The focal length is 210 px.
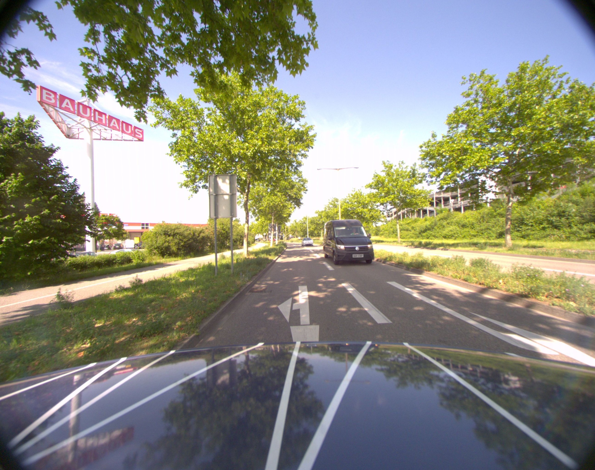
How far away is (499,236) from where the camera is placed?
26222mm

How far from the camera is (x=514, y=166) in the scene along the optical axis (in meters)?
14.1

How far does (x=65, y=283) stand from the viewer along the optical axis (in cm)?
855

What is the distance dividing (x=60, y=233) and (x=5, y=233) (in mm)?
1888

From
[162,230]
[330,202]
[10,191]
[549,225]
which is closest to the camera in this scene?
[10,191]

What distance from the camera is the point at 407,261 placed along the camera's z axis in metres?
9.99

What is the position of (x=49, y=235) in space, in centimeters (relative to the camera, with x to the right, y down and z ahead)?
(-945, -7, 792)

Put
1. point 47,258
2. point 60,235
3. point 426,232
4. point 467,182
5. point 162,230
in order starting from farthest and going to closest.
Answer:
point 426,232 → point 467,182 → point 162,230 → point 60,235 → point 47,258

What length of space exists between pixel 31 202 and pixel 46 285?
10.7 ft

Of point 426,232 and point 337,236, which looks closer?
point 337,236

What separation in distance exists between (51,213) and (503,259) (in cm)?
2128

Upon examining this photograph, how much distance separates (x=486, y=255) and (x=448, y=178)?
5.69 m

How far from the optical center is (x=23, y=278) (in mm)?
7287

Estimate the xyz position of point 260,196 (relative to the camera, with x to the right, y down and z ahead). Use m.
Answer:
(-5.21, -5.63, 28.74)

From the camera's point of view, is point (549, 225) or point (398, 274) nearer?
point (398, 274)

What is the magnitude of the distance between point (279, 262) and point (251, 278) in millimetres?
6378

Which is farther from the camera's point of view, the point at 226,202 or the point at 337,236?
the point at 337,236

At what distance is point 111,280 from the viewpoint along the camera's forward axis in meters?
9.26

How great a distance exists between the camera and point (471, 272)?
23.9 feet

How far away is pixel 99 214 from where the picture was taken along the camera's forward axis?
1088 cm

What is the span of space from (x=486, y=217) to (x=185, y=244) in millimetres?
41328

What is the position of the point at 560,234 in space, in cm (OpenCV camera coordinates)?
(2552, -27, 2039)

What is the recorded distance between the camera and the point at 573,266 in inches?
357
